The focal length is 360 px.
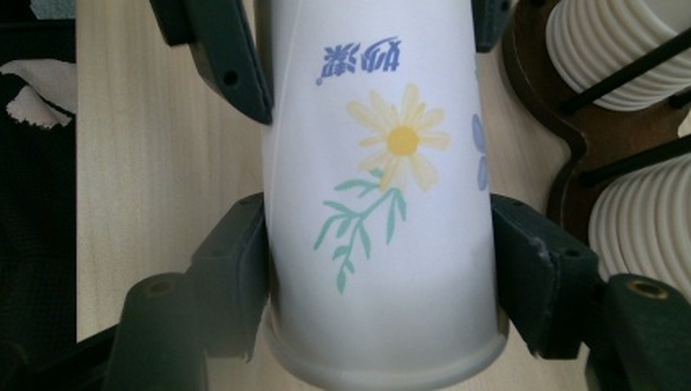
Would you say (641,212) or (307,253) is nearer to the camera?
(307,253)

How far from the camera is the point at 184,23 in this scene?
0.063m

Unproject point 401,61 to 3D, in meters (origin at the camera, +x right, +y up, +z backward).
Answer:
(0.009, 0.022, -0.059)

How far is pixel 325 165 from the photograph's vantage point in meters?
0.060

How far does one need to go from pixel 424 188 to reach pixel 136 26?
17.9 centimetres

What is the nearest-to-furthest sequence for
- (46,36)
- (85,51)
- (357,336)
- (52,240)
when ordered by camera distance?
(357,336)
(85,51)
(52,240)
(46,36)

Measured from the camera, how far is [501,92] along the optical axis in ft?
0.615

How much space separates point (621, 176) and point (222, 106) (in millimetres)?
190

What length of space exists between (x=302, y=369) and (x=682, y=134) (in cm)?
24.1

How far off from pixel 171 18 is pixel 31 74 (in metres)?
0.264

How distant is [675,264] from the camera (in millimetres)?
126

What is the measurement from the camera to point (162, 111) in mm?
163

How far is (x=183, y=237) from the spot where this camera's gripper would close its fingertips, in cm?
8.9

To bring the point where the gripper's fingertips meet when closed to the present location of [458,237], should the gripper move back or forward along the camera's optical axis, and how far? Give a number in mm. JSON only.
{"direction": "back", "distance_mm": 51}

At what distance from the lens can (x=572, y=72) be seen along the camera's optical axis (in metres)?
0.173

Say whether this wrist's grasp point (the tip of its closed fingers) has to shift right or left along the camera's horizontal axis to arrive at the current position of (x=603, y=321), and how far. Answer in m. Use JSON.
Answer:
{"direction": "right", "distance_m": 0.034}

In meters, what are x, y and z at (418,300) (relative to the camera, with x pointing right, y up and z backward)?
(0.012, -0.018, -0.059)

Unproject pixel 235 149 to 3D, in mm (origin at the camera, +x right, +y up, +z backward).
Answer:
(-50, 21, -163)

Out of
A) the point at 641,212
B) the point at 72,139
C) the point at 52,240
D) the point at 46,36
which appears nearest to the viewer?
the point at 641,212

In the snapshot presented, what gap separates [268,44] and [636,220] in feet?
0.506

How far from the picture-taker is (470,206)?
6.4 cm

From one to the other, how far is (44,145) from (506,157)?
0.269 m

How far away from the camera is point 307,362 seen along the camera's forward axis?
6.4cm

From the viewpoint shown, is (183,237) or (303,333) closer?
(303,333)

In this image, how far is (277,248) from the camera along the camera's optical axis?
0.068 m

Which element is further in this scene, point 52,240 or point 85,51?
point 52,240

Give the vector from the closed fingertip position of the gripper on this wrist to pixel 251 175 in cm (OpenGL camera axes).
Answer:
(-5.1, 1.6, -4.9)
